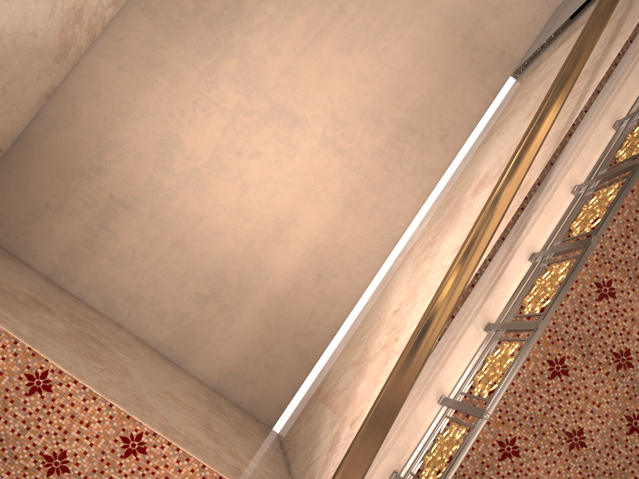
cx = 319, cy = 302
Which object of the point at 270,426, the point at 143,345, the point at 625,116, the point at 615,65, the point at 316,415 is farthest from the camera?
the point at 270,426

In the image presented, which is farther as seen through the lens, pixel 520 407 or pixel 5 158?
pixel 5 158

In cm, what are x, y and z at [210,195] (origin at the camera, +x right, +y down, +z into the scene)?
(-117, -115, 590)

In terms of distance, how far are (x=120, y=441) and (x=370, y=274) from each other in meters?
3.77

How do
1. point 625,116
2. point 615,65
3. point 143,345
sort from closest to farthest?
1. point 625,116
2. point 615,65
3. point 143,345

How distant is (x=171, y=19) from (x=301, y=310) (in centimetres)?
346

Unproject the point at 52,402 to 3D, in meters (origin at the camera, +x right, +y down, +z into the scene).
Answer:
(-1.35, 0.50, 2.77)

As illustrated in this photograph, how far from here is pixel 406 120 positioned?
623 centimetres

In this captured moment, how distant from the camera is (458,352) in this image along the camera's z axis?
2.79 meters

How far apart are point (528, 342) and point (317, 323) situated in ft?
12.4

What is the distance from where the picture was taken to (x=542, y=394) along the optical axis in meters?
3.10

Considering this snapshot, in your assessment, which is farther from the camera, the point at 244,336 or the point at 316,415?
the point at 244,336

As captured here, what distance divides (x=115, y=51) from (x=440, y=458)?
218 inches

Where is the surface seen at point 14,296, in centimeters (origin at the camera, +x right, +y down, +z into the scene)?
(-205, -4, 370)

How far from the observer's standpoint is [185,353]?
18.9 ft

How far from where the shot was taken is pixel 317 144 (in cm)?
608

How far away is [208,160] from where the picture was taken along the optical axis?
592 centimetres

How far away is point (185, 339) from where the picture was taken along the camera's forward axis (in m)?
5.78

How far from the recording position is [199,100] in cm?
595

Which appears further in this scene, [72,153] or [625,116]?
[72,153]

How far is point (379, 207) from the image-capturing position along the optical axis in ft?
20.1

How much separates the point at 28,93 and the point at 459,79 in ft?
15.1

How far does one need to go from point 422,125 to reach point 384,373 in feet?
12.4
